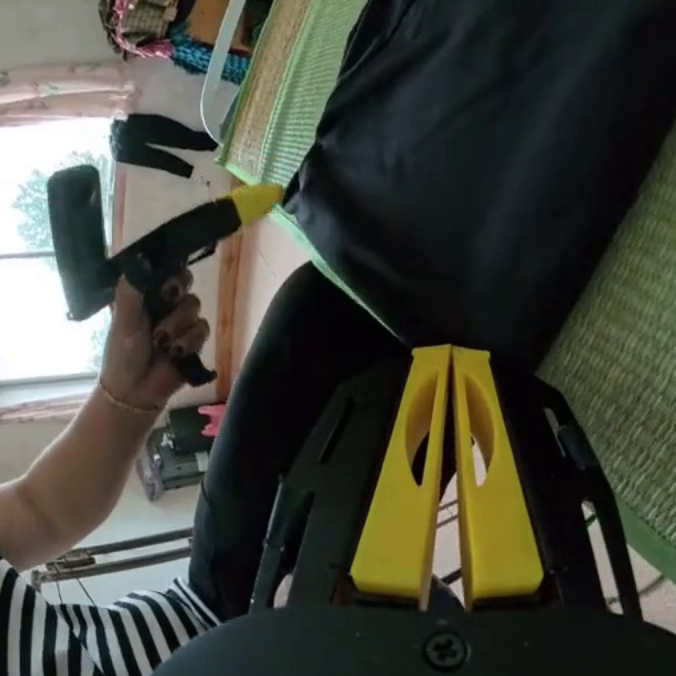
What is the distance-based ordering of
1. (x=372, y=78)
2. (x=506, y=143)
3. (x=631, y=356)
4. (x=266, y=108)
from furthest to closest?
(x=266, y=108), (x=372, y=78), (x=506, y=143), (x=631, y=356)

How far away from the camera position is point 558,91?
0.536 feet

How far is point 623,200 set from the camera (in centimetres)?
14.9

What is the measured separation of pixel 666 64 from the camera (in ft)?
0.363

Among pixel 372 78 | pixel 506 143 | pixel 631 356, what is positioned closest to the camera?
pixel 631 356

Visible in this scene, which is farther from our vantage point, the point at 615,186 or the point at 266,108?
the point at 266,108

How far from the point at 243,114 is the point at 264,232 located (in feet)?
7.093

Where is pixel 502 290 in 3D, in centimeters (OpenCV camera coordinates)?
(9.3, -2.9, 20.3)

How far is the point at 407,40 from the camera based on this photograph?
29.0cm

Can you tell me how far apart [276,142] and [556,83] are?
0.521 metres

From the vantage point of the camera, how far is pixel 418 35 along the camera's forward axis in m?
0.274

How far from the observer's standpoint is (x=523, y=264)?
0.190 metres

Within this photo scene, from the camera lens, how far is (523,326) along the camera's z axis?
0.192 meters

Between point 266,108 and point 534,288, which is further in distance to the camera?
point 266,108

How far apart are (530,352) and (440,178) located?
5.55 inches

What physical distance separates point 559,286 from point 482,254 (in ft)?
0.178

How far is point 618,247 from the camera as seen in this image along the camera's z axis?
155mm

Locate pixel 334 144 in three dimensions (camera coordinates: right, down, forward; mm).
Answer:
(-15, -208, 389)

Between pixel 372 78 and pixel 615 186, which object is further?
pixel 372 78

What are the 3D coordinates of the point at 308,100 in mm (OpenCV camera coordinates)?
(-61, -331, 487)

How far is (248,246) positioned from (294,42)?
9.541 ft

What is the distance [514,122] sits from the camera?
0.637 ft

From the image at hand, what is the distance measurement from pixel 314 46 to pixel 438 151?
1.355 ft
